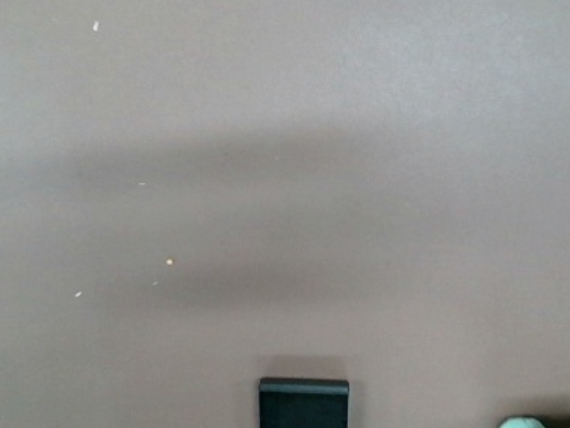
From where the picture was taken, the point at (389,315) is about 0.449 m away.
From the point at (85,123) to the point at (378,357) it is 0.288 m.
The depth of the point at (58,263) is 0.470 m.
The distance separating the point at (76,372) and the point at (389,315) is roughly 0.261 m.
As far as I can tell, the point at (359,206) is 0.436 m from the camera.
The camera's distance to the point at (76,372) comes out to 0.485 m.
